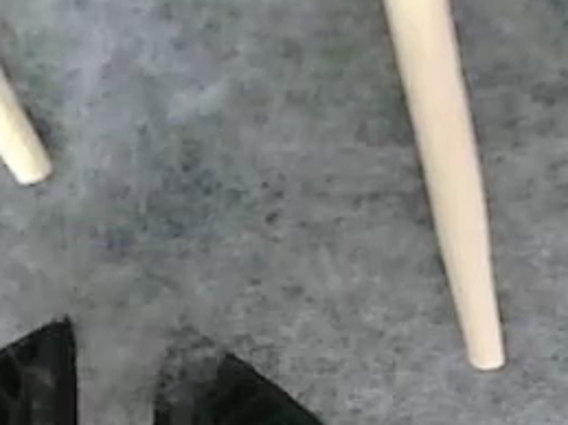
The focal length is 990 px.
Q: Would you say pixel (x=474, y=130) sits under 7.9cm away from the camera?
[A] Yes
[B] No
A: [B] No
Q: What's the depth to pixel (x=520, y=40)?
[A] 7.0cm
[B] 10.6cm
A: [B] 10.6cm
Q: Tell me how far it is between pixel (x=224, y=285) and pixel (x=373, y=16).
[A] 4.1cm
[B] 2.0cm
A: [A] 4.1cm
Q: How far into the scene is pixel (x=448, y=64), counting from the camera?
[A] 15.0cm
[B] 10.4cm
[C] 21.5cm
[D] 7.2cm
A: [B] 10.4cm
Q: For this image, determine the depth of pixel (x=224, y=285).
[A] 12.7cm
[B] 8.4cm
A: [A] 12.7cm
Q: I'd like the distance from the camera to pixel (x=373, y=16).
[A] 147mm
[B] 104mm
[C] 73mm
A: [B] 104mm
